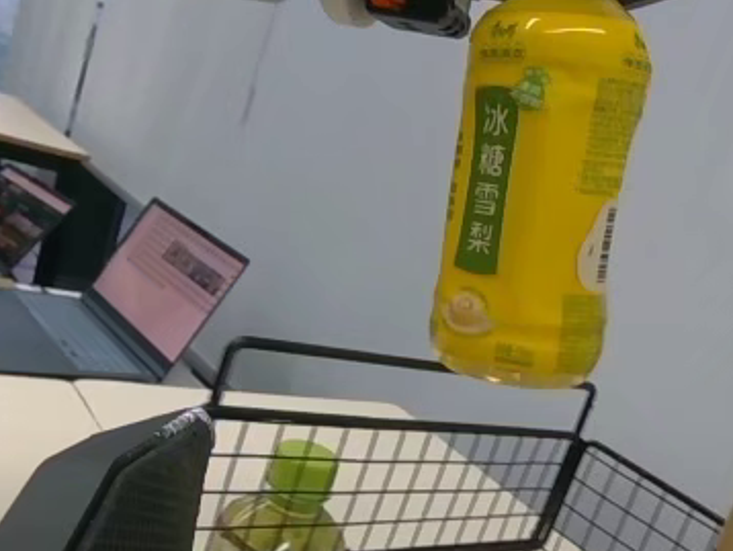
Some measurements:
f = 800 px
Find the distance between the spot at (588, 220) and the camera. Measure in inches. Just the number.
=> 9.0
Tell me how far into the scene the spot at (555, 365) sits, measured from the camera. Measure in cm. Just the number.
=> 23.6
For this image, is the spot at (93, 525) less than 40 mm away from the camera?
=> no
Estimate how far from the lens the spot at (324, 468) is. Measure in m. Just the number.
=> 0.325
